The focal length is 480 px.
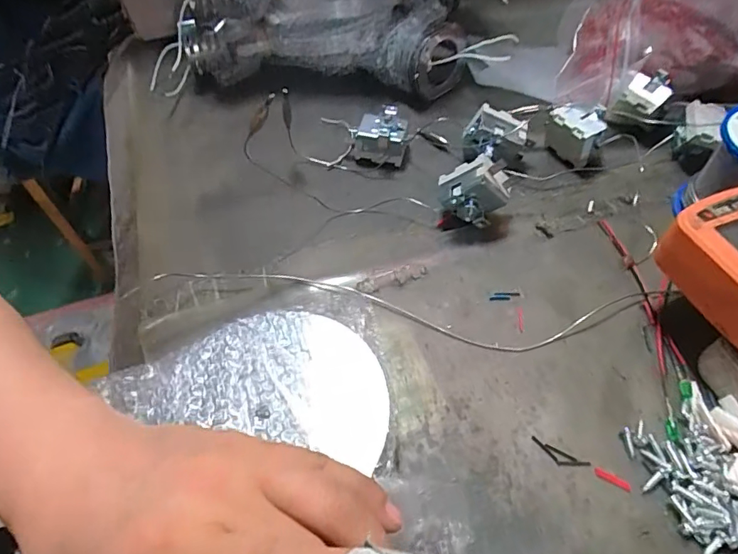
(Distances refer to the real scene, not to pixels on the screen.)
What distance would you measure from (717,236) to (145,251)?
12.97 inches

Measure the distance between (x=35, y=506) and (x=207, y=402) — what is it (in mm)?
75

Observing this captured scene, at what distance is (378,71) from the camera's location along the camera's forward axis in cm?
40.1

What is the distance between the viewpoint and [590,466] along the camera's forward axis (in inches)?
8.73

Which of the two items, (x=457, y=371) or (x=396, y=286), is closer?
(x=457, y=371)

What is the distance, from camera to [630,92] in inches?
13.39

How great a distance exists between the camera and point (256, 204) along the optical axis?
0.34 m

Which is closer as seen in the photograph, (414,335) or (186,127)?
(414,335)

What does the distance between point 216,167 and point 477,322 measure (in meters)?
0.22

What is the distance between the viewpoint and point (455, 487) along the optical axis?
21.8cm

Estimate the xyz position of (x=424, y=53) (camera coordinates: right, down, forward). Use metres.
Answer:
(0.043, -0.173, 0.367)

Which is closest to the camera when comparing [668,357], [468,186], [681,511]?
[681,511]

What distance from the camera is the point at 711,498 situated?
0.678 ft

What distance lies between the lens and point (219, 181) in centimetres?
35.0

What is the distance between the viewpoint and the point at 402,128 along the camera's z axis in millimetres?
346

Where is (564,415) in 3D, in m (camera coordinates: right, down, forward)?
(0.098, 0.069, 0.238)

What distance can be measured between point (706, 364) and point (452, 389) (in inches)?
4.91

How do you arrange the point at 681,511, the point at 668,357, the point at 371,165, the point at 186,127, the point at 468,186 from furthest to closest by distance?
1. the point at 186,127
2. the point at 371,165
3. the point at 468,186
4. the point at 668,357
5. the point at 681,511

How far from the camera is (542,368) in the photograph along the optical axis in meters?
0.26

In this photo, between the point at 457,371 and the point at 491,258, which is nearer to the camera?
the point at 457,371

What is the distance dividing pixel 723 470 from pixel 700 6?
0.34m

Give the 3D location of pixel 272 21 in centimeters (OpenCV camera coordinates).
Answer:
(-7.6, -20.2, 37.6)

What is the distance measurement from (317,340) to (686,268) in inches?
7.16
